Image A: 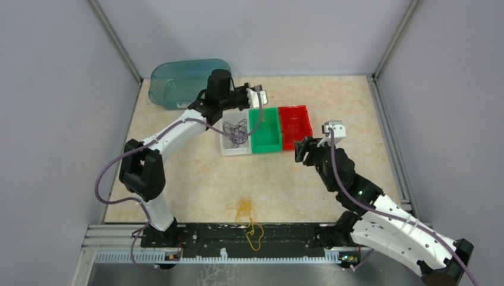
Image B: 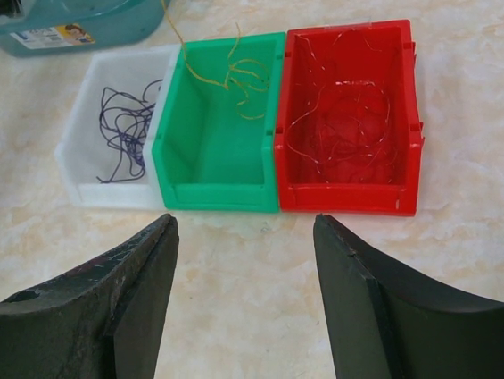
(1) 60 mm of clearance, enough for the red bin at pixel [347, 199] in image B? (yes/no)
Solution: no
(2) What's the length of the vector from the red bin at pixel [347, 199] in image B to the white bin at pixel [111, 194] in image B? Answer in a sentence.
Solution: The distance from the red bin at pixel [347, 199] in image B to the white bin at pixel [111, 194] in image B is 248 mm.
